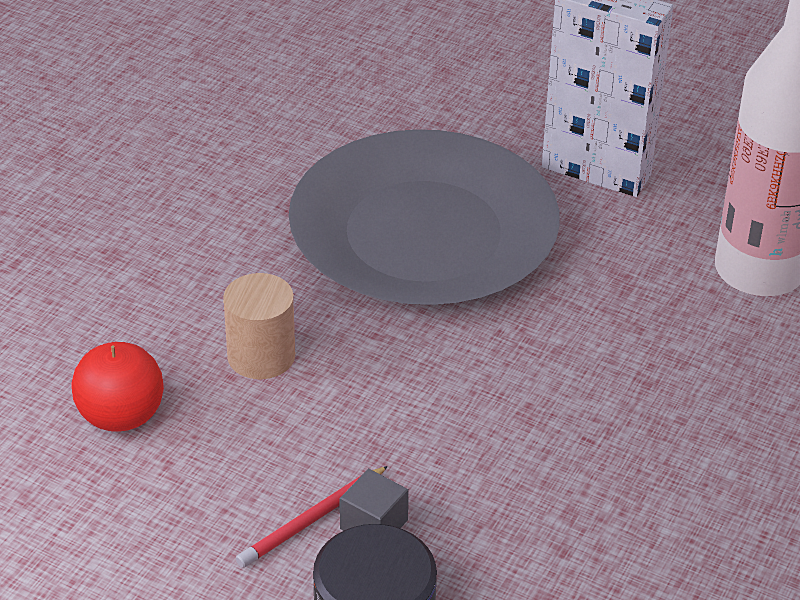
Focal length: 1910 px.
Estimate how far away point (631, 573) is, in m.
1.357
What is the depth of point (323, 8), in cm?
187.1
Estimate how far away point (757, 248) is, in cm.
154.1
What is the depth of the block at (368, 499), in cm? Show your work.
Actual span ≈ 4.9 cm
Edges: (340, 499), (408, 499)
Apparent span = 408 - 340 = 68 px
Depth = focal length · actual span / apparent span = 1910 · 4.9 / 68 = 137.6 cm
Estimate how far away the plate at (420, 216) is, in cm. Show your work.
Actual span ≈ 22.7 cm
Edges: (289, 210), (559, 223)
Apparent span = √((559 - 289)² + (223 - 210)²) = 270 px
Depth = focal length · actual span / apparent span = 1910 · 22.7 / 270 = 160.6 cm
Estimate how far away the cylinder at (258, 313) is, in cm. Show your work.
Actual span ≈ 8.2 cm
Edges: (257, 273), (261, 378)
Apparent span = √((261 - 257)² + (378 - 273)²) = 105 px
Depth = focal length · actual span / apparent span = 1910 · 8.2 / 105 = 149.2 cm
